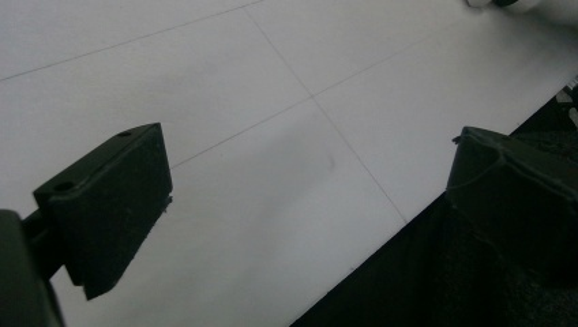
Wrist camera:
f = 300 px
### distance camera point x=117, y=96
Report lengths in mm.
178 millimetres

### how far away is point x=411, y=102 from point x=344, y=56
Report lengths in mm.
64 millimetres

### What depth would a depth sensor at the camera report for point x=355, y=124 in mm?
211 millimetres

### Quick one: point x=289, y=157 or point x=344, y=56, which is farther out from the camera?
Point x=344, y=56

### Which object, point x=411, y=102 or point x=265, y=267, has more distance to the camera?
Point x=411, y=102

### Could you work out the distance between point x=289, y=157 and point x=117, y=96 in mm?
111 millimetres

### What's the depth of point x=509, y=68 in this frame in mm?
275 millimetres

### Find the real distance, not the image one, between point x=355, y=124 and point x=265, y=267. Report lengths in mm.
115 millimetres

